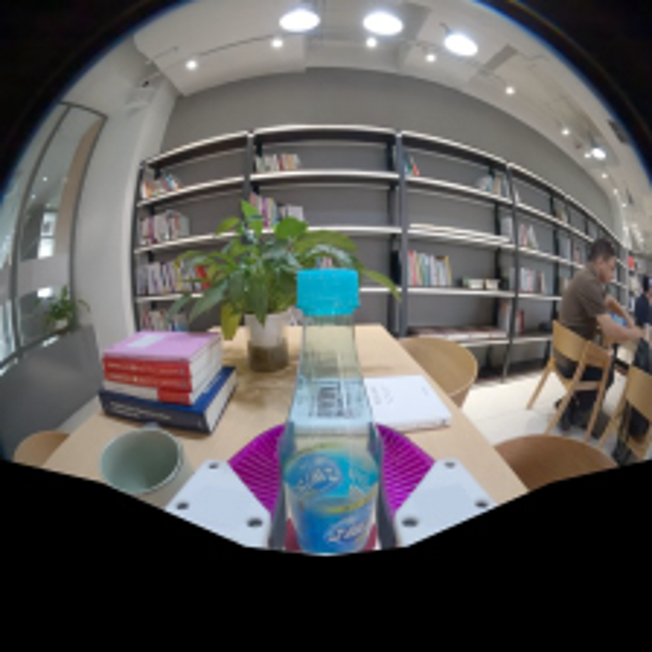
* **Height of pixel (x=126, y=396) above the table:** 5.0 cm
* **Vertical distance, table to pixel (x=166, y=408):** 4.2 cm
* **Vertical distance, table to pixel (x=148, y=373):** 9.2 cm
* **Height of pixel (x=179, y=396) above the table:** 6.1 cm
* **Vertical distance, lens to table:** 23.4 cm
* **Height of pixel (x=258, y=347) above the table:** 5.6 cm
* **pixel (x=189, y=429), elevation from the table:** 0.0 cm
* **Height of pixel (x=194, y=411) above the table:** 4.5 cm
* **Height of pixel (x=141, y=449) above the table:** 7.0 cm
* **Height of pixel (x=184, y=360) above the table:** 11.4 cm
